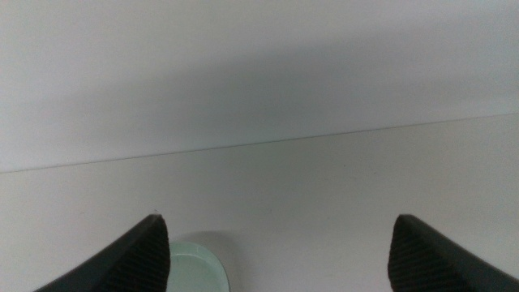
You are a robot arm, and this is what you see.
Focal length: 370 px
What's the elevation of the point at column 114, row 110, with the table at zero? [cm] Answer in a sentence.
Its height is 12.0 centimetres.
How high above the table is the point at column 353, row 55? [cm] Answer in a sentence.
Its height is 14.3 centimetres.
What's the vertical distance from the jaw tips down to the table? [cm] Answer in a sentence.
I'd estimate 33.3 centimetres.
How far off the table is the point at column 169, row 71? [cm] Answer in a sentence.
It's 17.4 centimetres up.
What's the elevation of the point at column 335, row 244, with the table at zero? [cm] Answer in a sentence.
Its height is 0.0 centimetres.
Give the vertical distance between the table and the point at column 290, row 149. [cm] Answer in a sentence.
It's 0.0 centimetres up.
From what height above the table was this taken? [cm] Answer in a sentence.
It's 43.7 centimetres up.
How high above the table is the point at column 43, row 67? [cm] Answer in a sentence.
Its height is 22.3 centimetres.
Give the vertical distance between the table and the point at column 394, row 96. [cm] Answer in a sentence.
It's 6.0 centimetres up.
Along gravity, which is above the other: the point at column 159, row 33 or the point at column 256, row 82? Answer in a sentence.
It's the point at column 159, row 33.
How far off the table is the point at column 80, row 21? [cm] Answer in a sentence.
Its height is 27.8 centimetres.
